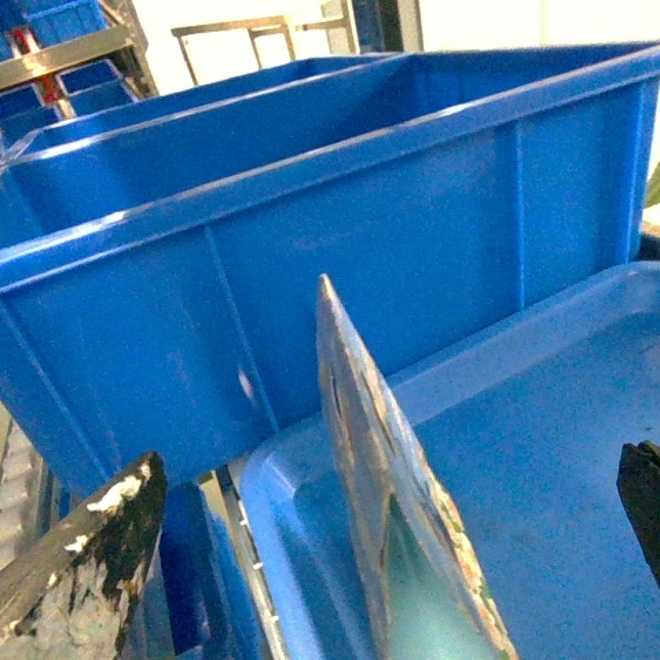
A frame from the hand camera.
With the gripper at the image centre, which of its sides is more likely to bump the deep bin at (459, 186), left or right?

right

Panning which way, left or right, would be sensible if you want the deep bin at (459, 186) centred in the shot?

right

